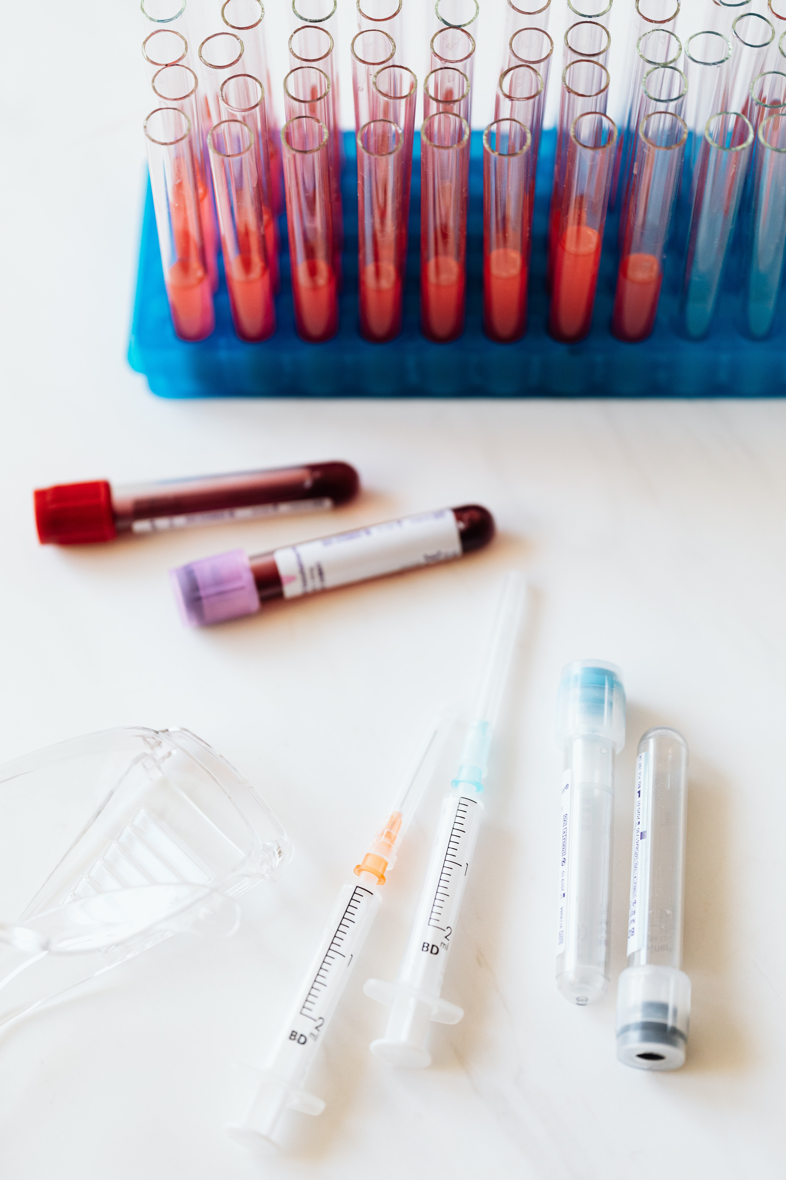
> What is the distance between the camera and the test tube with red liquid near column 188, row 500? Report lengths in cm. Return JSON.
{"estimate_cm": 42.1}
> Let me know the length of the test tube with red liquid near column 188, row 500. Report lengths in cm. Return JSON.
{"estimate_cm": 8.1}
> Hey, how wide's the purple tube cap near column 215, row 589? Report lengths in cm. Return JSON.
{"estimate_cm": 1.6}
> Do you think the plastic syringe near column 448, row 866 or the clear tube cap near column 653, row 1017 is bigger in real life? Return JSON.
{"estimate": "plastic syringe"}
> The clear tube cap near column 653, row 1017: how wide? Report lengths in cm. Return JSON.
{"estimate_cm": 1.5}
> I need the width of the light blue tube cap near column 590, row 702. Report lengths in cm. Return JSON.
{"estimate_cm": 1.5}
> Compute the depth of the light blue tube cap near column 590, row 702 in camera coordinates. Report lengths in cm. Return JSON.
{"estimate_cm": 38.2}
